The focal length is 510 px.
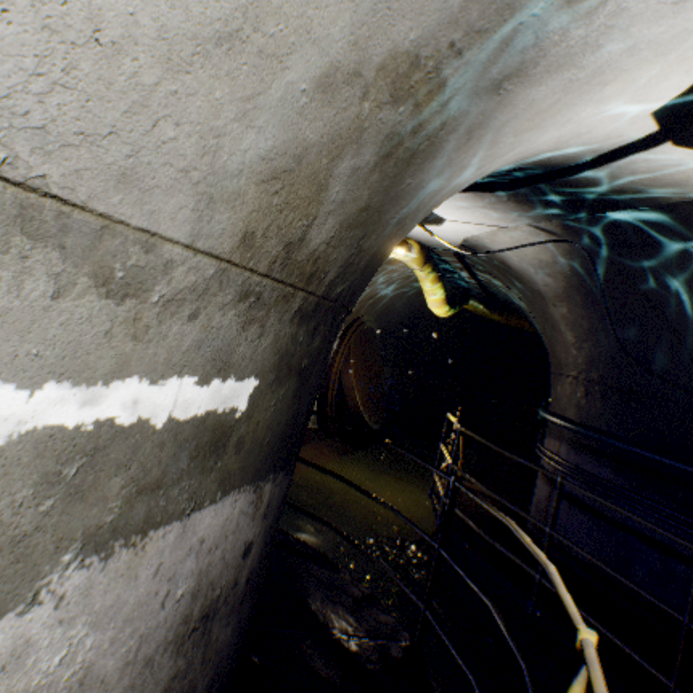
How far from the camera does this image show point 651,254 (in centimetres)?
537

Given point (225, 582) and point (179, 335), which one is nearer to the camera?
point (179, 335)

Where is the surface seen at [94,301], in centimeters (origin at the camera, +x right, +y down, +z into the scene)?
(-59, -10, 113)

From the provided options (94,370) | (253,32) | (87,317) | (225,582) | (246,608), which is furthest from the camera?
(246,608)

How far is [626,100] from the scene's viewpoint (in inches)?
109

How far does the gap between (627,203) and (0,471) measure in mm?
4933

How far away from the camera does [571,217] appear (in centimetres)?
532

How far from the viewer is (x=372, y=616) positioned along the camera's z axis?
438 centimetres

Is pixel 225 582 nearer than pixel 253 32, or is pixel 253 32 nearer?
pixel 253 32

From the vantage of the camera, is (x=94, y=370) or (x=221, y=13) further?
(x=94, y=370)

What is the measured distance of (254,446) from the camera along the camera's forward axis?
2.27 metres

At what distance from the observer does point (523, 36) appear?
70.8 inches

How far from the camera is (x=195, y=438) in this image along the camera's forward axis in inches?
69.5

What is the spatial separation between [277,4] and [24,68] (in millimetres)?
564

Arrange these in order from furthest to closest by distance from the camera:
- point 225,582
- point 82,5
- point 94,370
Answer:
point 225,582 > point 94,370 > point 82,5

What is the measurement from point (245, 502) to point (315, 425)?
995 cm

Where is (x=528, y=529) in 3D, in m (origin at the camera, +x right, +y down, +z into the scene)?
(2.49, 2.52, 8.05)

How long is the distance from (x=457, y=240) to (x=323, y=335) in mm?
5402

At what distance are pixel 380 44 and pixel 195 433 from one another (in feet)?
4.44

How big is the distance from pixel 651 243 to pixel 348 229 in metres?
4.27

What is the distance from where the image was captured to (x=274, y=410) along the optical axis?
7.69 ft

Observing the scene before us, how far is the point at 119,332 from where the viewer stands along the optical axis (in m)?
1.24

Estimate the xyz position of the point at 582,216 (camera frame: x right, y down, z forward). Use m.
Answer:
(2.26, -1.30, 5.20)
